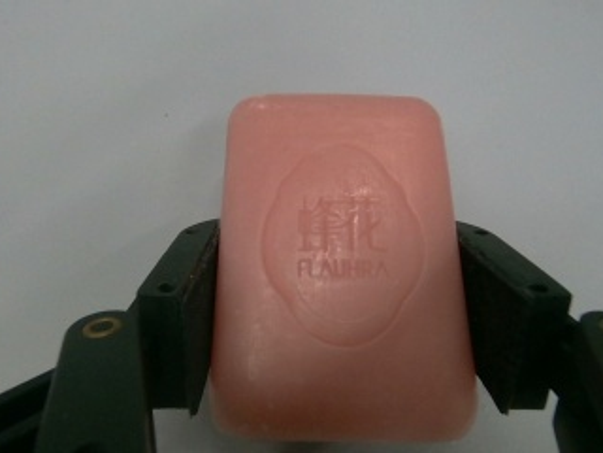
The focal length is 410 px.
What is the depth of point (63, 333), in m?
0.105
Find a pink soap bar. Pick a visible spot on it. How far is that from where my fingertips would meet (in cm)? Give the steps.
Where the fingertips would meet: pixel (323, 253), depth ~ 11.4 cm
Pink soap bar: pixel (342, 365), depth ~ 7.6 cm
Forward = object depth - fingertip depth = 7.6 - 11.4 = -3.8 cm
Right of the fingertips ~ 0.0 cm
Down from the fingertips ~ 1.8 cm
Total distance = sqrt(forward**2 + right**2 + down**2) = sqrt((-3.8)**2 + 0.0**2 + 1.8**2) = 4.2 cm
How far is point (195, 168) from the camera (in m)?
0.121
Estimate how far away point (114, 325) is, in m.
0.066
